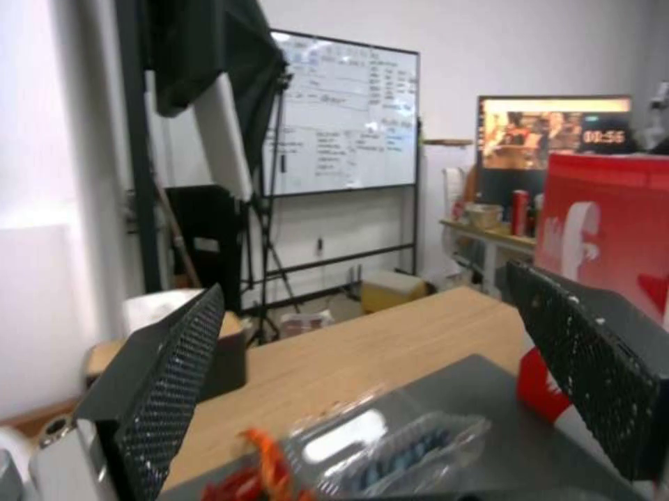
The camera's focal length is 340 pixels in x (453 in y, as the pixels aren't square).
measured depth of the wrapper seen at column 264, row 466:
39.1cm
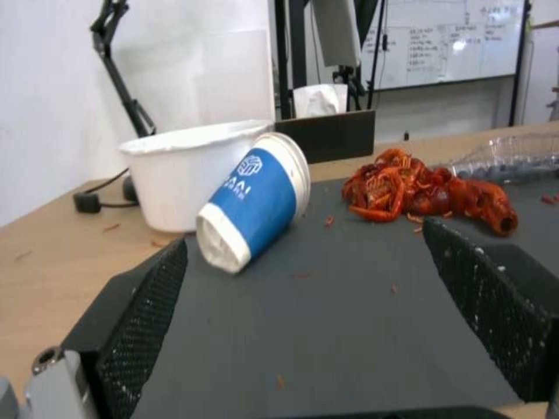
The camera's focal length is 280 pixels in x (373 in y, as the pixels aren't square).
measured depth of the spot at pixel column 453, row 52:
246.2cm
